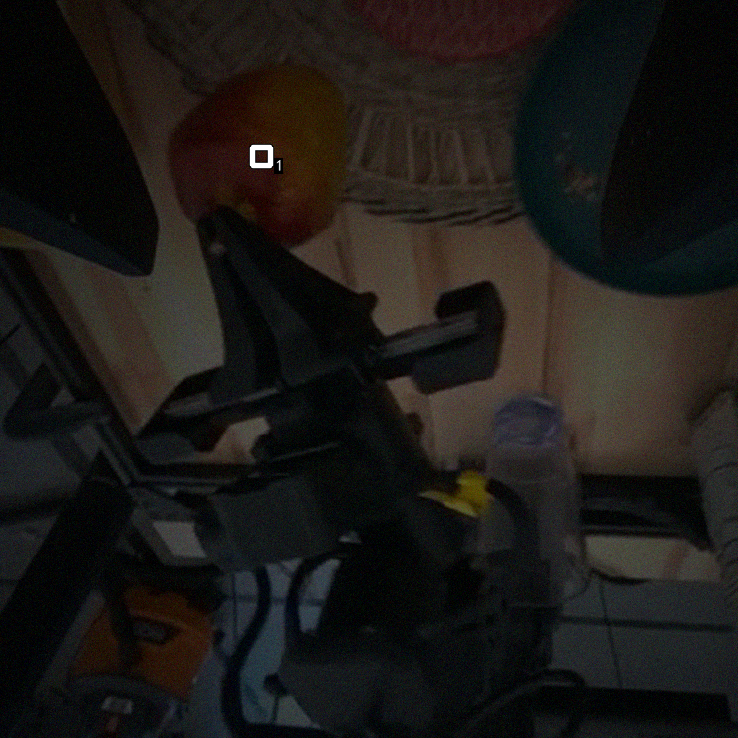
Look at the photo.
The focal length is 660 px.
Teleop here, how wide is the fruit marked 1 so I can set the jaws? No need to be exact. 71 millimetres
